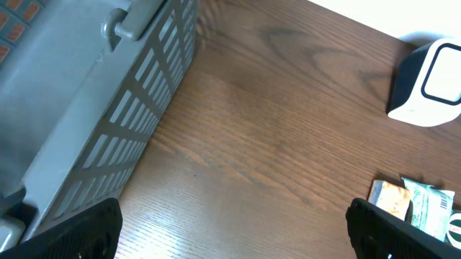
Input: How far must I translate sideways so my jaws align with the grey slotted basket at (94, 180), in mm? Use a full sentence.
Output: The off-center distance of the grey slotted basket at (94, 180) from the gripper centerline is 113 millimetres to the left.
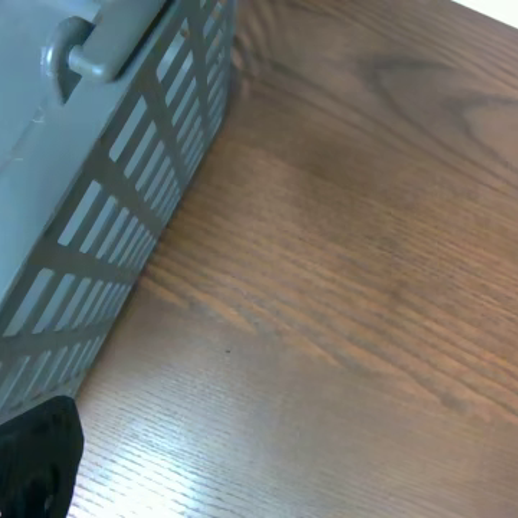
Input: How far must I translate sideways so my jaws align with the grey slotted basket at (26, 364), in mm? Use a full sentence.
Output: The off-center distance of the grey slotted basket at (26, 364) from the gripper centerline is 114 millimetres to the left.
